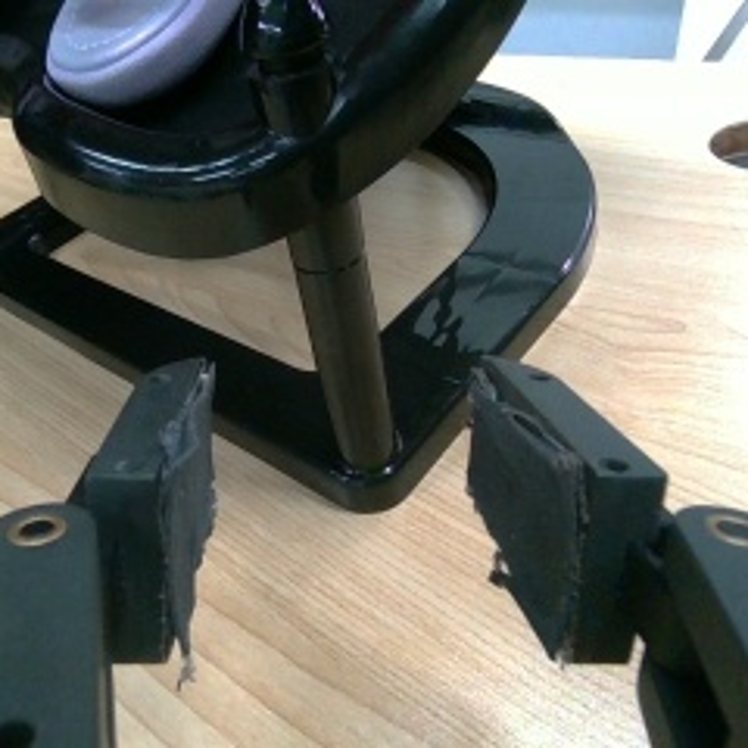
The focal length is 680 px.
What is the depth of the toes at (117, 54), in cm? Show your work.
Real size ≈ 3.9 cm
Edge pixels: (48, 54), (210, 54)
Size in the image = 210 - 48 = 162 px
Distance = focal length · real size / size in the image = 680 · 3.9 / 162 = 16.4 cm
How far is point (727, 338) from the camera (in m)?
0.206
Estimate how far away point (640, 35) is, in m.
1.406
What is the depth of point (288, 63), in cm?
11.5
